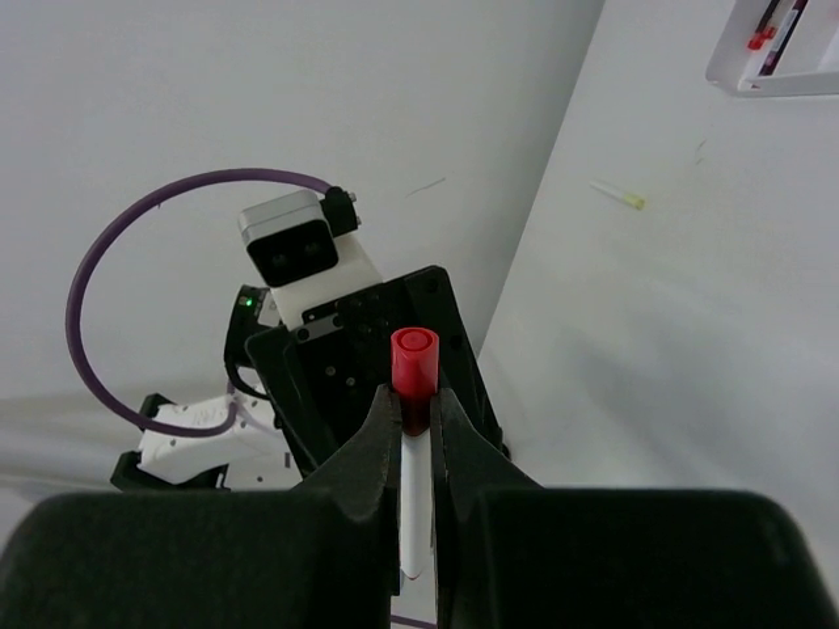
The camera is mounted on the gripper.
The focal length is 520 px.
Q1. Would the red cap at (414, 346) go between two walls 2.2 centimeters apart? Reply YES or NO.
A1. YES

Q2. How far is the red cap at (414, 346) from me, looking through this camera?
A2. 12.9 centimeters

